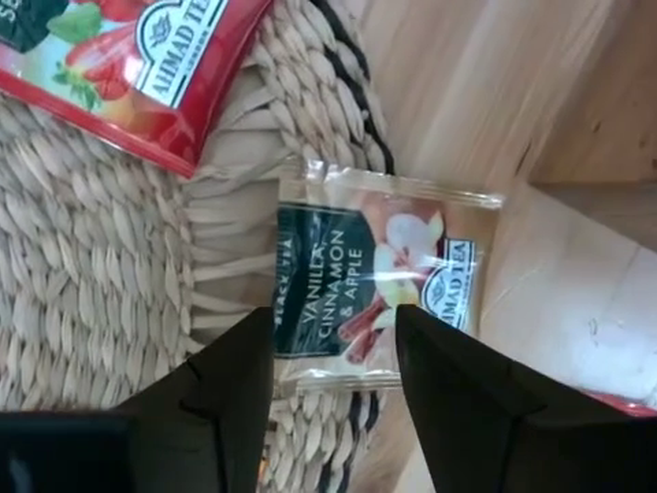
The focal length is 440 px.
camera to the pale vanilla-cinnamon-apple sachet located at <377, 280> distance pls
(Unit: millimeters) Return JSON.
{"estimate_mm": 129}
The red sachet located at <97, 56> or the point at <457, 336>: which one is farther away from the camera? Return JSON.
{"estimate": "red sachet located at <97, 56>"}
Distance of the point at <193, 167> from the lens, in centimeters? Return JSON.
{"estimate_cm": 12.1}
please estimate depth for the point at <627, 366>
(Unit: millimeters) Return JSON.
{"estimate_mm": 167}
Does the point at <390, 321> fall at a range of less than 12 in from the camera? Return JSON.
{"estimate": true}
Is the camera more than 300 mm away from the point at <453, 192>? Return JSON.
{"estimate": false}
